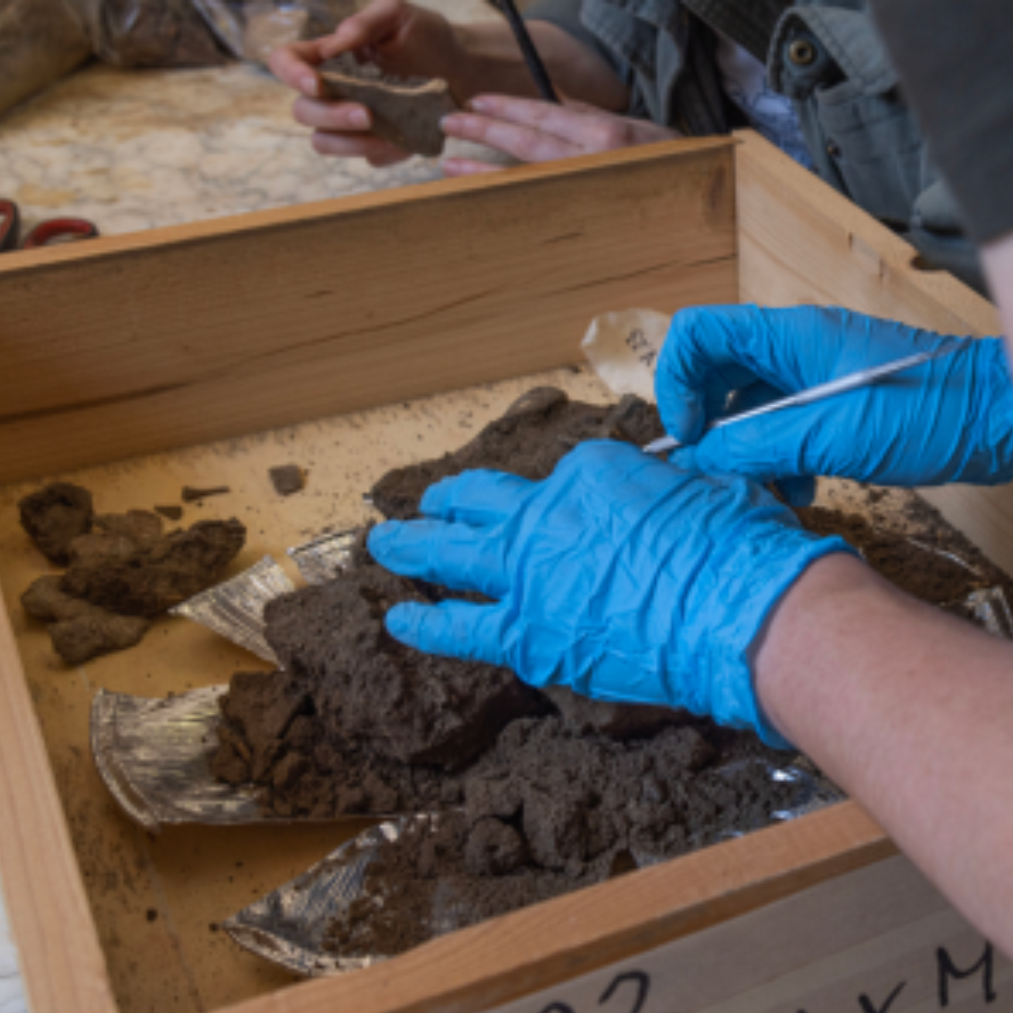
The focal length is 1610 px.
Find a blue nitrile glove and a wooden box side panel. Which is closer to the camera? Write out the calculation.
Blue nitrile glove: at (607, 580), depth ≈ 55.0 cm
Wooden box side panel: at (323, 306), depth ≈ 76.3 cm
Comparison: 55.0 < 76.3
Answer: blue nitrile glove
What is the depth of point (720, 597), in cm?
52.1
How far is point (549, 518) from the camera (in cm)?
57.2
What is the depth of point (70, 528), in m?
0.707
